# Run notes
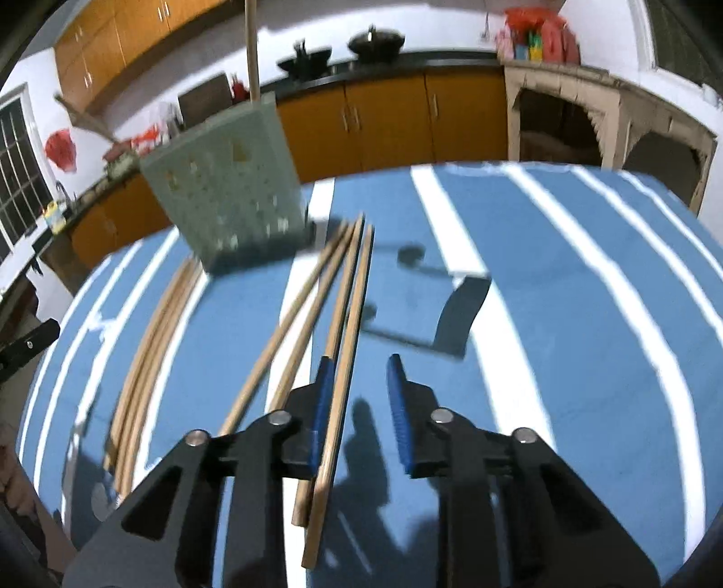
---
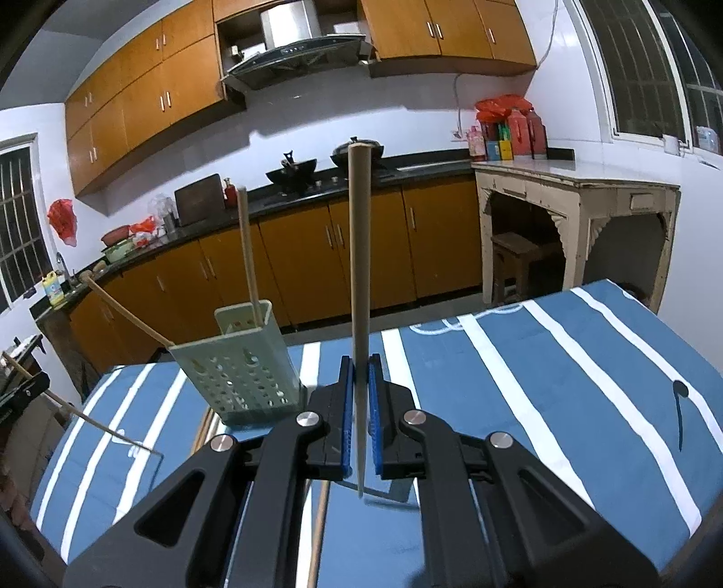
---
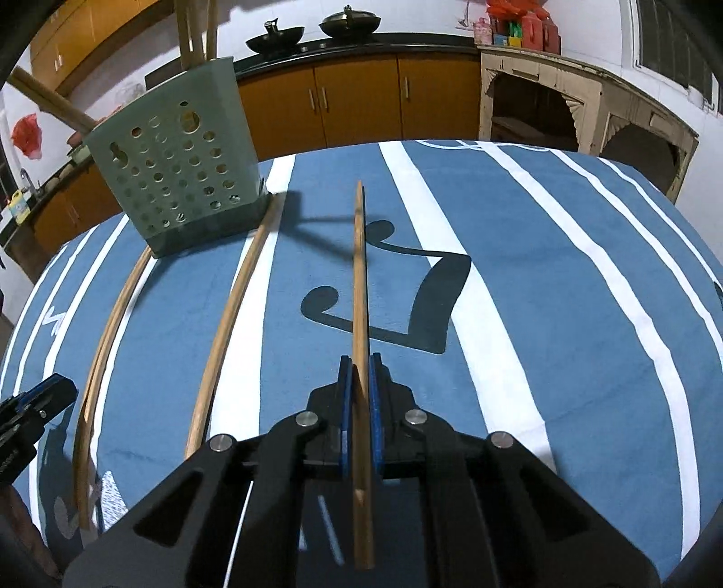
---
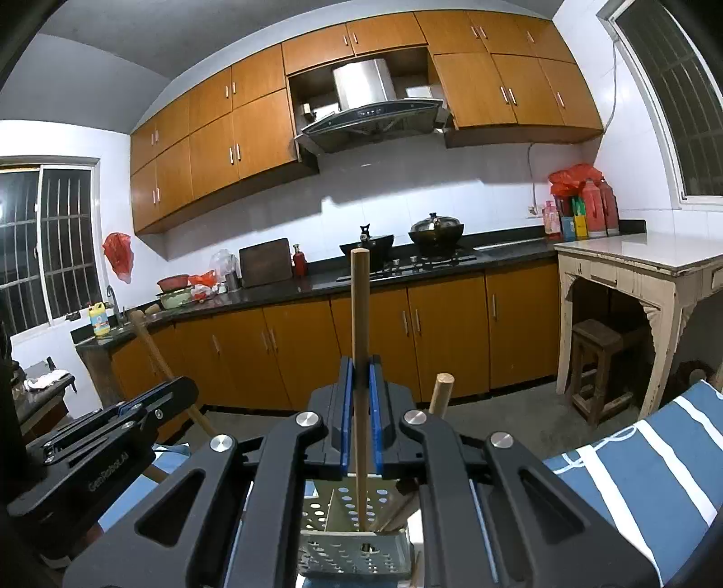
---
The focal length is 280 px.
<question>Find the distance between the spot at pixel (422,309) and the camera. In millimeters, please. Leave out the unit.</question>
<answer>1281</answer>
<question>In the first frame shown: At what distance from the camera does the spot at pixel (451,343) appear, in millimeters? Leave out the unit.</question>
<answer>161</answer>
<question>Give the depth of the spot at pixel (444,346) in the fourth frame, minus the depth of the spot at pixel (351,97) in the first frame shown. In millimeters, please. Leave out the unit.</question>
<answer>264</answer>
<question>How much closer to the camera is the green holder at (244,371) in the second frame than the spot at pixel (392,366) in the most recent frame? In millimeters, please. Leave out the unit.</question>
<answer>1090</answer>
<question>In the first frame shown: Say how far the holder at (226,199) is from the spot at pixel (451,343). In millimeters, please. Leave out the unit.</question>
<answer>209</answer>
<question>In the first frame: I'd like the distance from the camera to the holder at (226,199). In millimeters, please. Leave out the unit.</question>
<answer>210</answer>
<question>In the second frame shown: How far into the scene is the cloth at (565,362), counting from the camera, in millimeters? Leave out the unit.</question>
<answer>299</answer>
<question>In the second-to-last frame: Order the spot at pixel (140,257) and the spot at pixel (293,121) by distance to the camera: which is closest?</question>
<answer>spot at pixel (140,257)</answer>
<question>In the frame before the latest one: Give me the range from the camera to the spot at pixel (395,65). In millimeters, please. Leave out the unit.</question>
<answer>923</answer>
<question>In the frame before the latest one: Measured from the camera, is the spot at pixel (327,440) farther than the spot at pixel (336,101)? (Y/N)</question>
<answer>N</answer>
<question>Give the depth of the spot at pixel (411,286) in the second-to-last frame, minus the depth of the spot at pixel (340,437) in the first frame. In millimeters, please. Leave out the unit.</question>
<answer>26</answer>
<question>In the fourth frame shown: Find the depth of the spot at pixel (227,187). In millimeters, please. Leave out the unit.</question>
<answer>1551</answer>
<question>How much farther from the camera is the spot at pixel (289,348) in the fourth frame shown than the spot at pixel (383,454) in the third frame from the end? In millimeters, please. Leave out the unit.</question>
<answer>1367</answer>
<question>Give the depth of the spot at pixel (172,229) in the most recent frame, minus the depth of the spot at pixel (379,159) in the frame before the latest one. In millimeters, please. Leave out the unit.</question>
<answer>1783</answer>
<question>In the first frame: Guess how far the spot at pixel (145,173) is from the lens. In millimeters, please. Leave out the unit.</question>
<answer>172</answer>
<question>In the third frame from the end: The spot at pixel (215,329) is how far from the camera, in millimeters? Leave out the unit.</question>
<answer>1614</answer>
